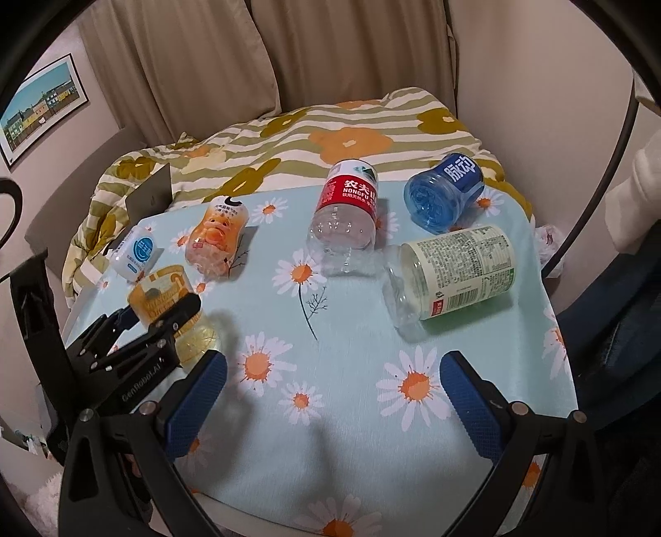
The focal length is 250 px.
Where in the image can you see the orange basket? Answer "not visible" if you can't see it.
not visible
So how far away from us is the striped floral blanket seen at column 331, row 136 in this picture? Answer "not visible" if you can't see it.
Roughly 82.0 cm
